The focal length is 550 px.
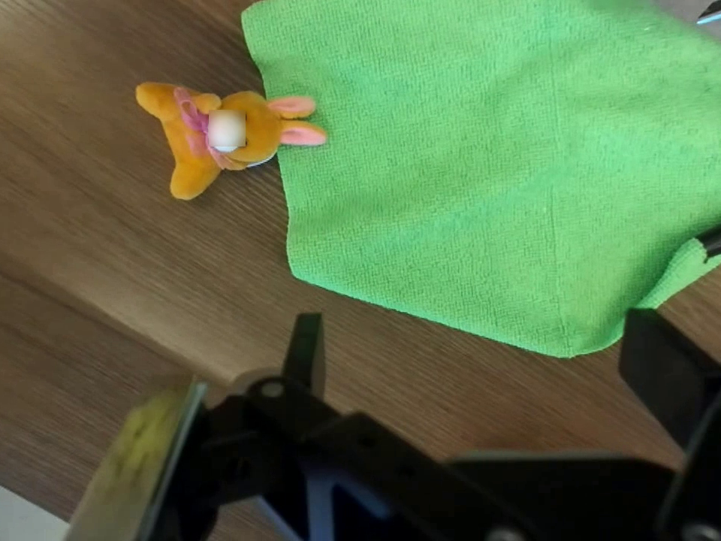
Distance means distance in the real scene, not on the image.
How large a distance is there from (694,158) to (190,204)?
285 mm

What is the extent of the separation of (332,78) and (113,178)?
0.473 ft

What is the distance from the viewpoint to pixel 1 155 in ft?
1.12

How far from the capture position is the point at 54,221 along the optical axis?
13.69 inches

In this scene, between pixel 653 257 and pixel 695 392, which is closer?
pixel 695 392

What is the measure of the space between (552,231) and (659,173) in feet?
0.21

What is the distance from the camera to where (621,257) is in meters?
0.30

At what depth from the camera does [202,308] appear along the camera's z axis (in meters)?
0.35

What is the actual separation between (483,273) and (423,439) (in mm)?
120

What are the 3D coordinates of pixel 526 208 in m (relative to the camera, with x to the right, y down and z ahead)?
(0.094, -0.035, 0.309)

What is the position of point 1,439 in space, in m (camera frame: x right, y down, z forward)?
(-0.248, 0.117, 0.393)

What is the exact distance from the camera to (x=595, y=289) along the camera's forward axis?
1.017 ft

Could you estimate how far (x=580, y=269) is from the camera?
0.31 metres

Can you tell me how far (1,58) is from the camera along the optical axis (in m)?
0.33

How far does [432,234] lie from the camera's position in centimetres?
31.4

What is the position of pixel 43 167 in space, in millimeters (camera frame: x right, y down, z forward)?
(-190, -62, 339)

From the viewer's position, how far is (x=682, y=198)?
0.29m

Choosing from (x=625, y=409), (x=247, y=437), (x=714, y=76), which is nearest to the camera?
(x=247, y=437)

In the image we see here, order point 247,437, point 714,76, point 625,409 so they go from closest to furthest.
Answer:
1. point 247,437
2. point 714,76
3. point 625,409

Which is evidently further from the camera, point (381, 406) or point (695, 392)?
point (381, 406)

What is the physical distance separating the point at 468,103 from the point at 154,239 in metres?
0.20

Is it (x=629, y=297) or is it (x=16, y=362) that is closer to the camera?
(x=629, y=297)

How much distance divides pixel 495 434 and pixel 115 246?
10.50 inches
